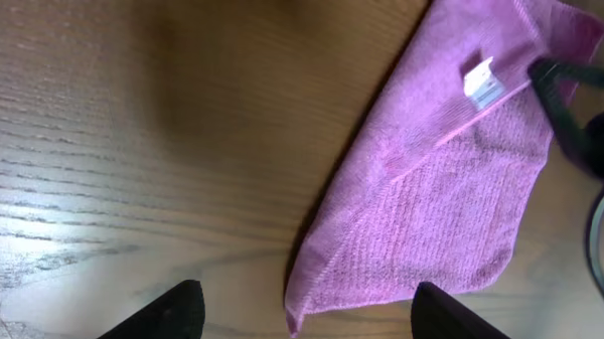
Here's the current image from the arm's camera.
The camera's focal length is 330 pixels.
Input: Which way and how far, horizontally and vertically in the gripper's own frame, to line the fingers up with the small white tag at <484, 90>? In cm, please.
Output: Right: 14.4cm / up: 2.4cm.
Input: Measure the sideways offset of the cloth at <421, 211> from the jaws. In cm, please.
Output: Right: 10.2cm.
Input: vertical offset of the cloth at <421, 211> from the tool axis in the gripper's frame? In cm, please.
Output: Down: 7.7cm.
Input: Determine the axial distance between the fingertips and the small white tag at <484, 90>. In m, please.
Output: 0.195m.
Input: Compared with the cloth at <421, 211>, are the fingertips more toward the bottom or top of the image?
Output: Bottom.
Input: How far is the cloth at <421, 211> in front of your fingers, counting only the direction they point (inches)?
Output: 6.9in.
